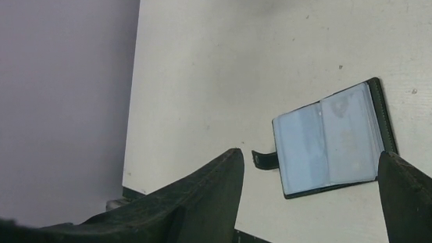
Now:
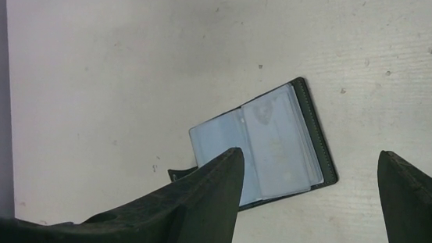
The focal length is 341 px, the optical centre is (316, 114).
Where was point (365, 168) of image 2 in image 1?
[429, 163]
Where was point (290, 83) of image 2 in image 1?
[366, 83]
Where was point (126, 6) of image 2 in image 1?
[231, 13]
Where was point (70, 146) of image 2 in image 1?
[172, 128]
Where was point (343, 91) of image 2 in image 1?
[414, 92]
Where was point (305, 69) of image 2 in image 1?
[381, 71]
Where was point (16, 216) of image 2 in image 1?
[123, 183]
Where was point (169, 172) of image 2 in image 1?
[253, 153]
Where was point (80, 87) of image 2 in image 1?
[186, 79]
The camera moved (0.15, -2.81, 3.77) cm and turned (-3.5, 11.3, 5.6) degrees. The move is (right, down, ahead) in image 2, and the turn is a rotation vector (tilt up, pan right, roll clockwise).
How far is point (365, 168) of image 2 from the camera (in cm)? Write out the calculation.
In image 1: (429, 163)
Lens distortion: small
With the camera's turn undone = (429, 163) rotated by (3.5, -11.3, -5.6) degrees = (361, 133)
Parallax in y = 133 - 168 = -35 px
Pixels from centre = 133 - 114 = 19 px
Depth = (focal length * move down - pixels from centre * move ahead) / parallax = (341 * (-2.81) - 19 * 3.77) / (-35) = (-958.21 - 71.63) / (-35) = -1029.84 / (-35) = 29.4 cm
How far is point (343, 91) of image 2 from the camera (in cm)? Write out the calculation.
In image 1: (414, 92)
Lens distortion: small
With the camera's turn undone = (414, 92) rotated by (3.5, -11.3, -5.6) degrees = (341, 66)
Parallax in y = 66 - 91 = -25 px
Pixels from centre = 66 - 114 = -48 px
Depth = (focal length * move down - pixels from centre * move ahead) / parallax = (341 * (-2.81) - (-48) * 3.77) / (-25) = (-958.21 - (-180.96)) / (-25) = -777.25 / (-25) = 31.1 cm
